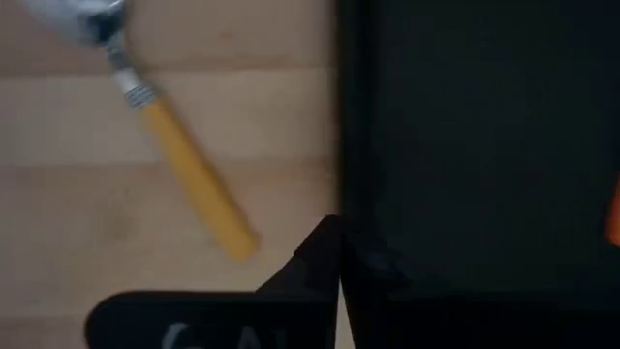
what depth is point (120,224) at 17.8 centimeters.
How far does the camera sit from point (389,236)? It's about 18.1 centimeters away.
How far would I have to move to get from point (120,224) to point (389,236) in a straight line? The distance is about 15.5 centimeters.
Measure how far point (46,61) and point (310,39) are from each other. ~13.2 centimeters
